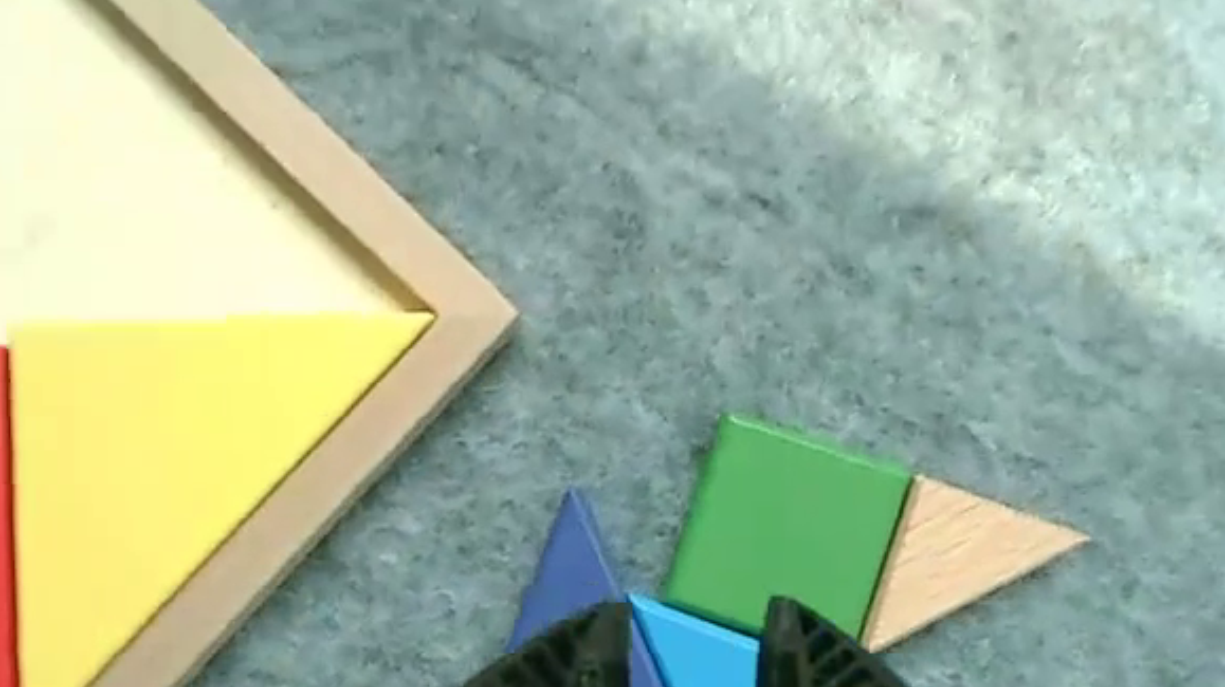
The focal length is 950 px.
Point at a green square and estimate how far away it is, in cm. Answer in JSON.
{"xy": [796, 514], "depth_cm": 16.7}
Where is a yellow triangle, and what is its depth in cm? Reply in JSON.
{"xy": [155, 430], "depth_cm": 15.7}
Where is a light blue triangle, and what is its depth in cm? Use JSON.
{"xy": [705, 662], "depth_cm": 16.5}
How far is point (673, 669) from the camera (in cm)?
16.5
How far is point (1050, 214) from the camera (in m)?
0.18
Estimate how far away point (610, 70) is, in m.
0.17
